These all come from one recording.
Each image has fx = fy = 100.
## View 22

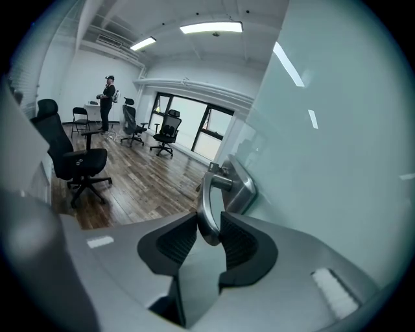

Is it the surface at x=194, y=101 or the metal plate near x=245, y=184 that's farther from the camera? the surface at x=194, y=101
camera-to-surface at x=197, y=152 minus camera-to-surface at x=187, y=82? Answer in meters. 1.07 metres
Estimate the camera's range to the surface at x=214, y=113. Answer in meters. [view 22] 2.60 metres
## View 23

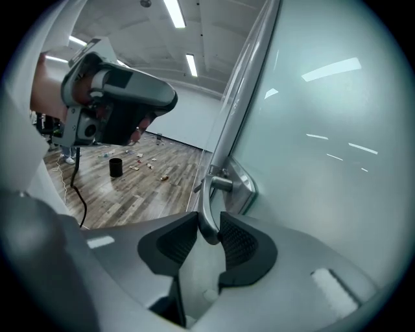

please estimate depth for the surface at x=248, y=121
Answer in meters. 0.23 metres
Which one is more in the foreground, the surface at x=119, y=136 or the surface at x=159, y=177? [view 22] the surface at x=159, y=177
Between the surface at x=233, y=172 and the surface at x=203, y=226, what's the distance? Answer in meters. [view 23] 0.09 metres
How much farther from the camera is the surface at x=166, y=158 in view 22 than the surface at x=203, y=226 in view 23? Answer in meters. 2.14 metres
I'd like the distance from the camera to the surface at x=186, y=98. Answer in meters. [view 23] 3.49 metres
